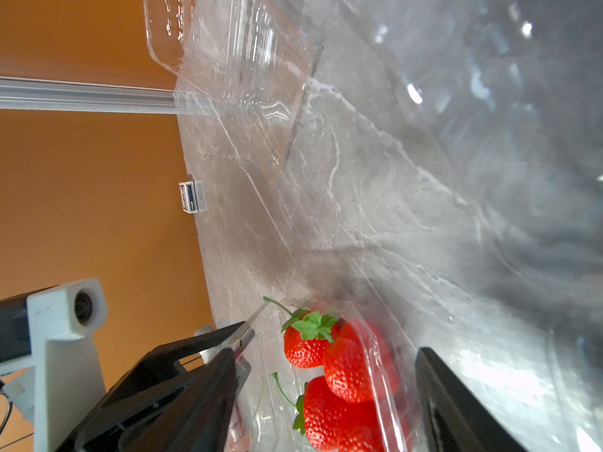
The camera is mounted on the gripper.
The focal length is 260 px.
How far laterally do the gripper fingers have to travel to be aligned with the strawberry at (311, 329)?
Should be 1.0 cm to the left.

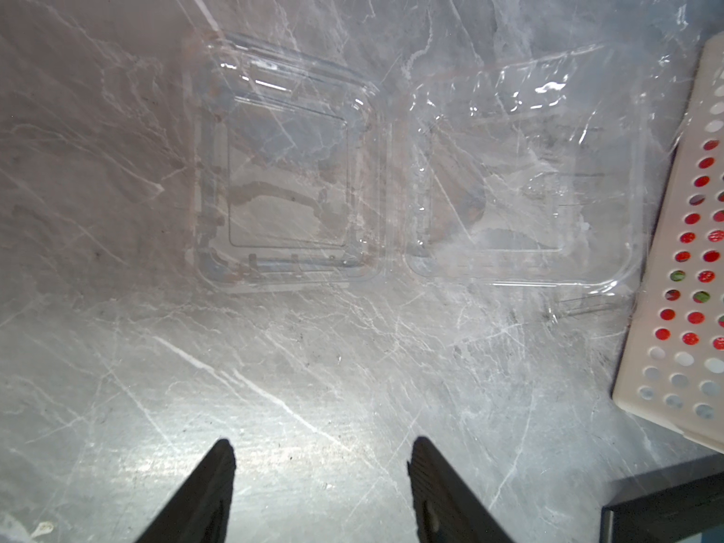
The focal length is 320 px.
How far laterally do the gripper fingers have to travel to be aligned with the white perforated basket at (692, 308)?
Should be 26.7 cm to the right.

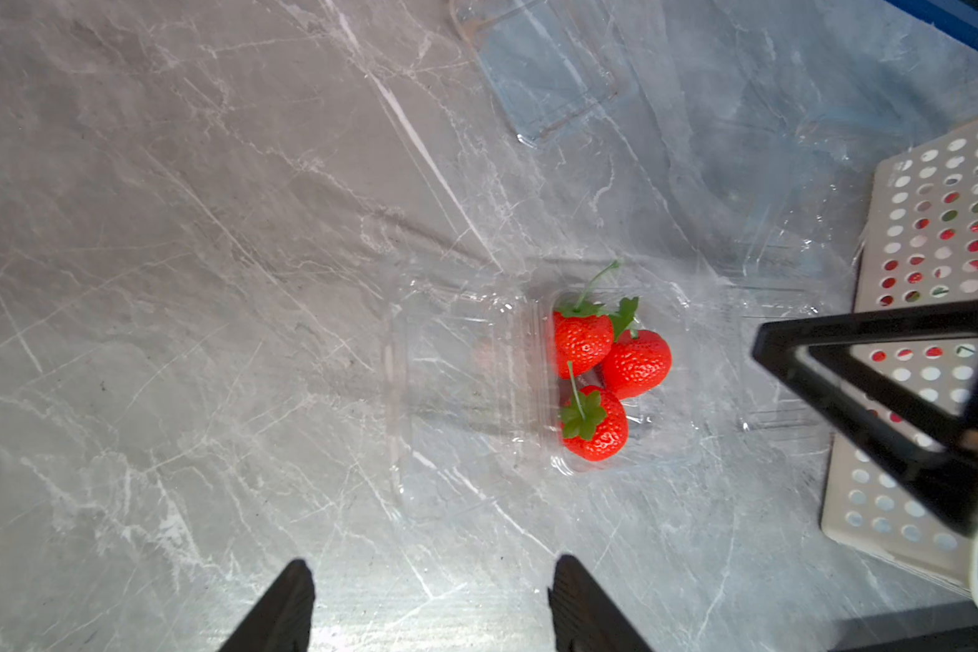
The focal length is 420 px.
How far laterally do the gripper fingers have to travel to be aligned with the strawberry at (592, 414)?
Should be 8.7 cm to the right.

